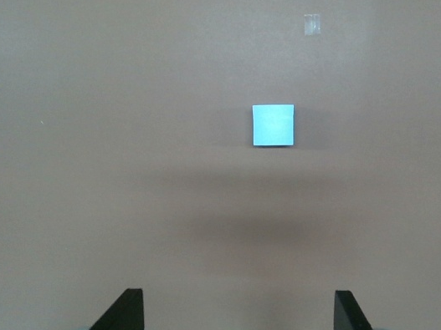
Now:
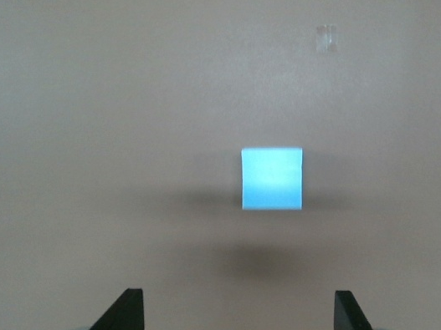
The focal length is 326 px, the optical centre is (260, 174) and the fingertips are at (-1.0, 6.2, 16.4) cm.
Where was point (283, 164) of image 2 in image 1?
[281, 115]
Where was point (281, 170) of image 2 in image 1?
[279, 118]
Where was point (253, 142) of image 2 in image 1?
[260, 101]
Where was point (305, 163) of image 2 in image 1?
[295, 114]
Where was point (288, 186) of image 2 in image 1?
[284, 130]
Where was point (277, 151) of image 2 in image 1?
[276, 106]
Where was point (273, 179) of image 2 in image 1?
[274, 125]
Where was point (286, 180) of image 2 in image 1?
[283, 125]
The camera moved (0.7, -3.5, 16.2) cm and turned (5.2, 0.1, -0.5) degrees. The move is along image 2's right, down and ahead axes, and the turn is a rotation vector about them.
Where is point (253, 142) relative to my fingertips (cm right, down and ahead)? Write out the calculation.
Same point in image 1: (260, 101)
Lens distortion: small, but the point shifts too little to triangulate reliably
Depth by eye ≈ 37.9 cm
Right of the camera = (x - centre x) · depth / focal length = (253 - 260) · 37.9 / 326 = -0.8 cm
Down from the camera = (y - centre y) · depth / focal length = (142 - 174) · 37.9 / 326 = -3.7 cm
Offset = (right, down, depth) - fingertips = (-0.8, -3.7, 37.9) - (-1.0, 6.2, 16.4) = (0.2, -9.9, 21.5) cm
Would closing now pinch that exact spot? no
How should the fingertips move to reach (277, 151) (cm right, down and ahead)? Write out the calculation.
Same point in image 1: (276, 106)
Lens distortion: small, but the point shifts too little to triangulate reliably
Depth by eye ≈ 33.6 cm
Right of the camera = (x - centre x) · depth / focal length = (277 - 260) · 33.6 / 326 = 1.8 cm
Down from the camera = (y - centre y) · depth / focal length = (151 - 174) · 33.6 / 326 = -2.4 cm
Offset = (right, down, depth) - fingertips = (1.8, -2.4, 33.6) - (-1.0, 6.2, 16.4) = (2.8, -8.6, 17.2) cm
Would closing now pinch that exact spot? no
